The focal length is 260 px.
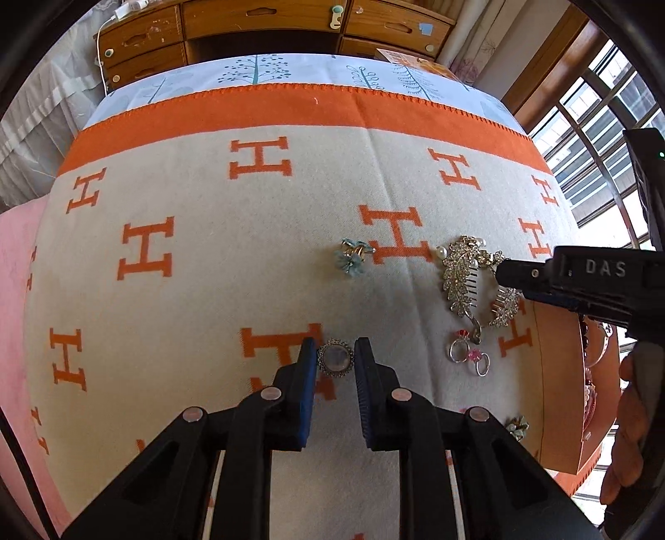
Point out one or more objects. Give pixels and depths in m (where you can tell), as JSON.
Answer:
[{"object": "blanket", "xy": [207, 290], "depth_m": 0.138}, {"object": "pale leaf-printed sheet", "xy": [291, 71], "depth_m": 0.219}, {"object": "round brooch", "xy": [336, 356], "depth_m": 0.130}, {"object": "orange box", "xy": [559, 390]}, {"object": "small blue flower earring", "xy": [518, 428], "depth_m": 0.140}]

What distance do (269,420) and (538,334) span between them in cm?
22.4

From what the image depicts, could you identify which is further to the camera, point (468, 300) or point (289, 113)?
point (289, 113)

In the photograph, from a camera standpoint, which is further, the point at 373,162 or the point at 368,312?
the point at 373,162

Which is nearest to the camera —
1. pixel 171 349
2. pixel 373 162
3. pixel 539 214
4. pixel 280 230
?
pixel 171 349

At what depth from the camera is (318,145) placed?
182 mm

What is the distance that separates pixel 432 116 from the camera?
0.225 metres

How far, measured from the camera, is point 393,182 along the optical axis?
183 millimetres

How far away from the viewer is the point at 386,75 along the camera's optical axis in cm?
24.6

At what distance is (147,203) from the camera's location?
146 millimetres

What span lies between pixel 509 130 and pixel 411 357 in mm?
373

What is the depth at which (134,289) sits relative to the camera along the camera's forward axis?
0.129 meters

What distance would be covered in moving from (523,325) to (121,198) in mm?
343

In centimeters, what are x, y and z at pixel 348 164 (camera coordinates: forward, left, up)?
(18.0, -1.3, 8.9)

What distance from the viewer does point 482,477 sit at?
4.1 cm

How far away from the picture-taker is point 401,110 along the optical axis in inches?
8.56

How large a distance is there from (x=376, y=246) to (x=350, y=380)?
8.5 cm

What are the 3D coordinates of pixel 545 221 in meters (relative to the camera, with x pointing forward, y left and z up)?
(0.214, -0.251, 0.071)
